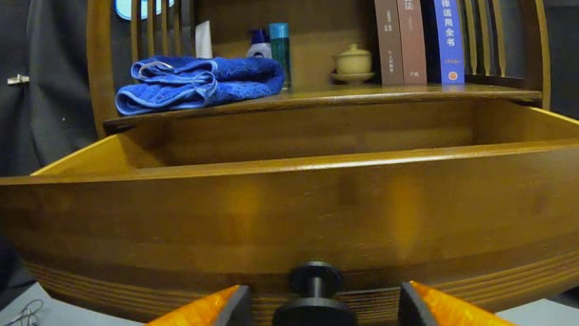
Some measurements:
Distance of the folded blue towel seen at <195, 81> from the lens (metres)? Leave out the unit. 0.332
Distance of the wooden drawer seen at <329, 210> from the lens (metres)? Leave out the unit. 0.139
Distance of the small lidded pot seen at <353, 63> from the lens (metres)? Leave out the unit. 0.516
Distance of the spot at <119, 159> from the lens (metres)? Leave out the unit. 0.333
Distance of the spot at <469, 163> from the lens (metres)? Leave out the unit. 0.125
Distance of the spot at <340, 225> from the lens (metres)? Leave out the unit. 0.141
